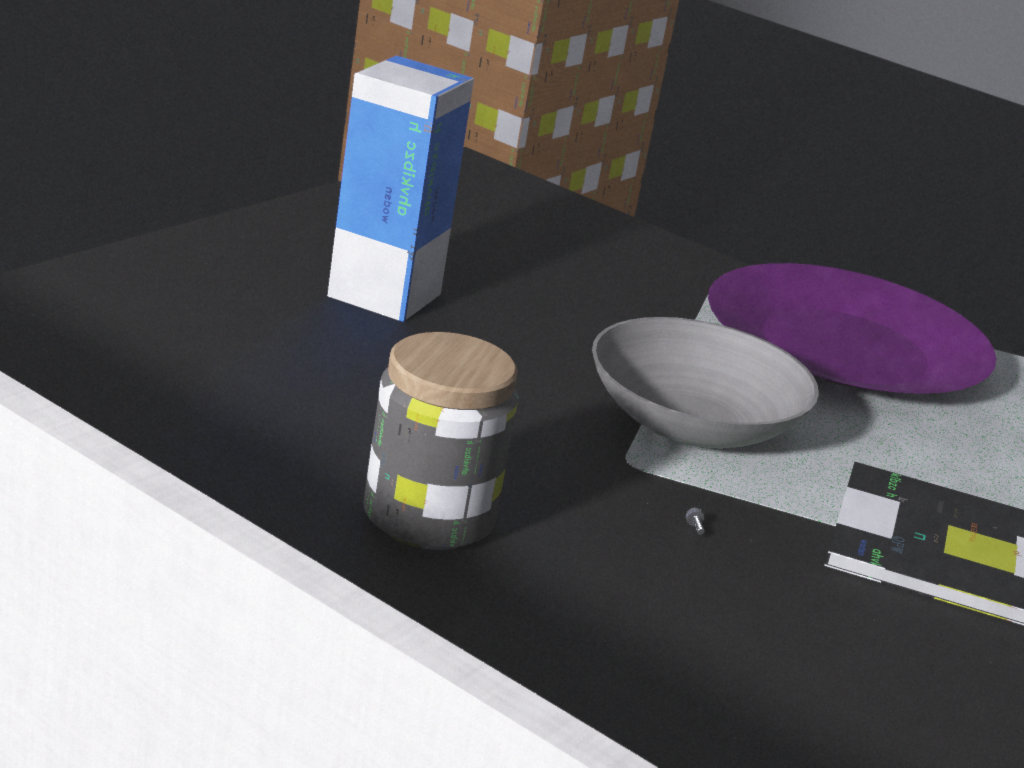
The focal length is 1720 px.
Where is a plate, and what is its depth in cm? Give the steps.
Position in the image: (855, 327)
Opposite edges: (709, 293), (994, 365)
Apparent size = √((994 - 709)² + (365 - 293)²) = 294 px
Real size ≈ 24.5 cm
Depth = focal length × real size / apparent size = 1720 × 24.5 / 294 = 143.3 cm
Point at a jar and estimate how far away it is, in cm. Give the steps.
Position in the image: (441, 440)
Opposite edges: (420, 547), (459, 334)
Apparent size = √((459 - 420)² + (547 - 334)²) = 217 px
Real size ≈ 13.8 cm
Depth = focal length × real size / apparent size = 1720 × 13.8 / 217 = 109.4 cm
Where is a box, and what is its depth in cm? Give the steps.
Position in the image: (399, 186)
Opposite edges: (378, 313), (416, 61)
Apparent size = √((416 - 378)² + (313 - 61)²) = 255 px
Real size ≈ 20.2 cm
Depth = focal length × real size / apparent size = 1720 × 20.2 / 255 = 136.3 cm
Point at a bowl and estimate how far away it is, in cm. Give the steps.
Position in the image: (702, 381)
Opposite edges: (595, 362), (812, 406)
Apparent size = √((812 - 595)² + (406 - 362)²) = 221 px
Real size ≈ 16.4 cm
Depth = focal length × real size / apparent size = 1720 × 16.4 / 221 = 127.6 cm
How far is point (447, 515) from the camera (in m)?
1.071
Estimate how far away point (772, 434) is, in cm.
123.9
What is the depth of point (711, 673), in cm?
101.8
